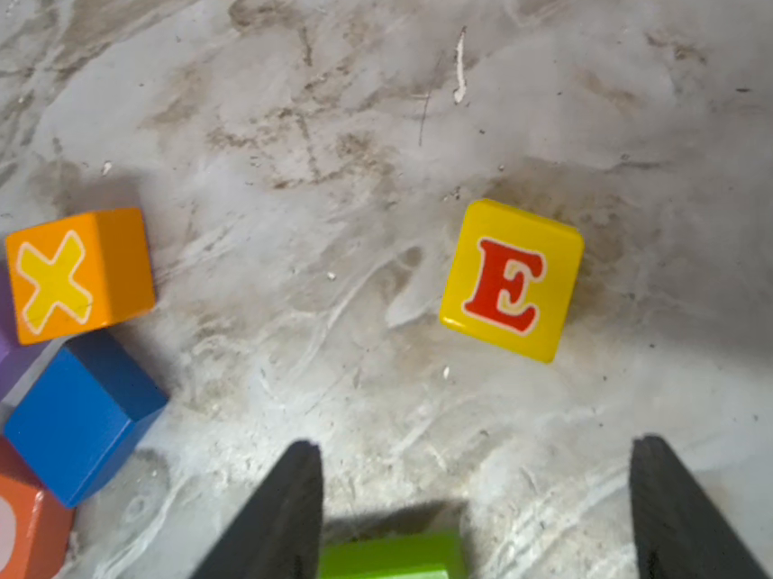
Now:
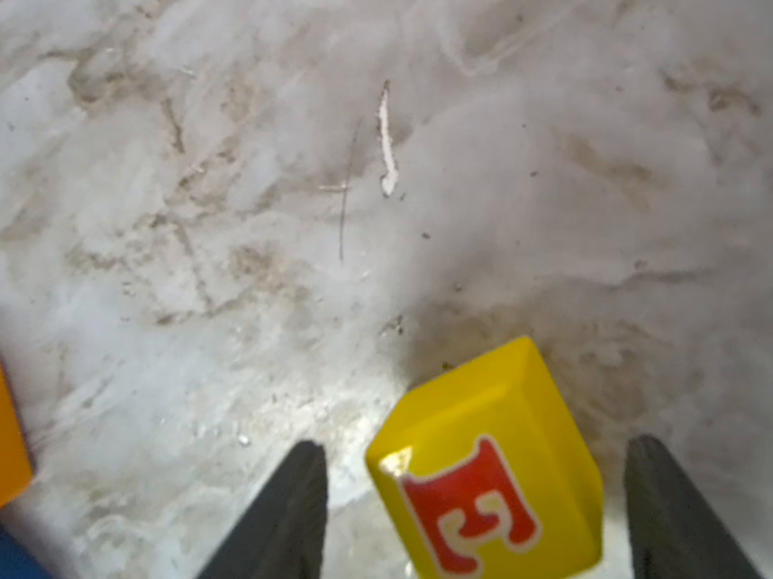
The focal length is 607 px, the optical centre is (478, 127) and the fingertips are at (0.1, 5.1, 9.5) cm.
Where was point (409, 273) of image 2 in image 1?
[467, 157]
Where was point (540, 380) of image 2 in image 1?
[557, 218]
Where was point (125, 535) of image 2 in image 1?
[225, 350]
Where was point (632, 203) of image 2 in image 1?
[622, 116]
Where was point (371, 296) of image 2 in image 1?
[439, 172]
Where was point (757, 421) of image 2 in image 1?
[694, 263]
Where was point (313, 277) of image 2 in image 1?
[397, 158]
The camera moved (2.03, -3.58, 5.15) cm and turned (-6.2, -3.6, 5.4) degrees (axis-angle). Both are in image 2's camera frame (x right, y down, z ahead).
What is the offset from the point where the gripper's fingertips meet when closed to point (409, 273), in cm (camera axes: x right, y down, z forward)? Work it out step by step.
Same point in image 1: (467, 157)
Lens distortion: small
Without the rotation = (467, 157) rotated by (6.2, 3.6, -5.4) degrees = (505, 90)
Disparity in y = 90 - 273 = -183 px
Pixels from centre = 90 - 127 = -37 px
Depth = (focal length · move down - pixels from centre · move ahead) / disparity = (607 · (-3.58) - (-37) · 5.15) / (-183) = (-2173.06 - (-190.55)) / (-183) = -1982.51 / (-183) = 10.8 cm
Right of the camera ≈ -1.2 cm
Down from the camera ≈ 2.4 cm
From the fingertips = (right, down, depth) - fingertips = (-1.2, 2.4, 10.8) - (0.1, 5.1, 9.5) = (-1.3, -2.7, 1.3) cm
Between the fingers? no
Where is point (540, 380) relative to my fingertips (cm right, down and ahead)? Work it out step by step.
Same point in image 1: (557, 218)
Lens distortion: small
Without the rotation = (557, 218) rotated by (6.2, 3.6, -5.4) degrees = (600, 143)
Disparity in y = 143 - 380 = -237 px
Pixels from centre = 143 - 127 = 16 px
Depth = (focal length · move down - pixels from centre · move ahead) / disparity = (607 · (-3.58) - 16 · 5.15) / (-237) = (-2173.06 - 82.4) / (-237) = -2255.46 / (-237) = 9.5 cm
Right of the camera ≈ 1.0 cm
Down from the camera ≈ 3.7 cm
From the fingertips = (right, down, depth) - fingertips = (1.0, 3.7, 9.5) - (0.1, 5.1, 9.5) = (0.9, -1.4, 0.0) cm
Between the fingers? maybe
